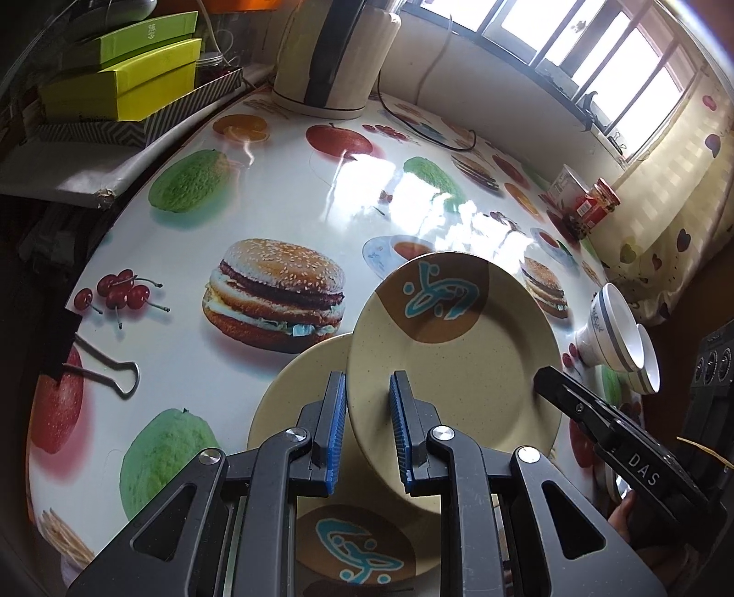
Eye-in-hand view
Between the spot at 197,446 and the spot at 336,262, which is at greater depth?
A: the spot at 197,446 B: the spot at 336,262

B

Which one is more distant from the lens: the desk at 285,193 or the spot at 268,273?
A: the desk at 285,193 B: the spot at 268,273

A

Say the depth of the spot at 215,320.
A: 584 millimeters B: 82 millimeters C: 158 millimeters D: 304 millimeters

C

Does the spot at 460,248 or the spot at 256,226 sit farther from the camera?
A: the spot at 256,226 B: the spot at 460,248

B

depth from camera for the spot at 525,268
A: 178 millimeters B: 105 millimeters C: 510 millimeters D: 301 millimeters

D

In the actual world, the desk at 285,193 is how far from the spot at 268,273?
A: 171 millimeters B: 340 millimeters C: 86 millimeters D: 43 millimeters

C

